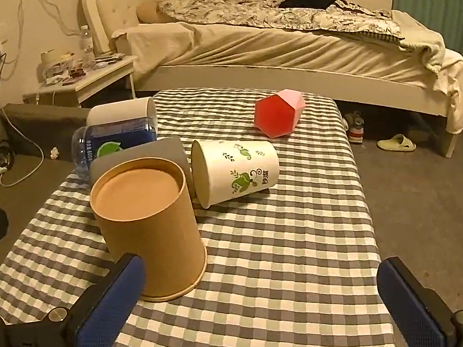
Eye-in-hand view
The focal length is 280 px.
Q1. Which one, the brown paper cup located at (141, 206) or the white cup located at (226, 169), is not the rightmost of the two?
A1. The brown paper cup.

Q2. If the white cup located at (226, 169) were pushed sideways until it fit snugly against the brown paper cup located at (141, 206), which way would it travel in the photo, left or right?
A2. Left.

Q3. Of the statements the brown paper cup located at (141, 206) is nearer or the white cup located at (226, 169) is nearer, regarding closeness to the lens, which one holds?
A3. The brown paper cup is nearer.

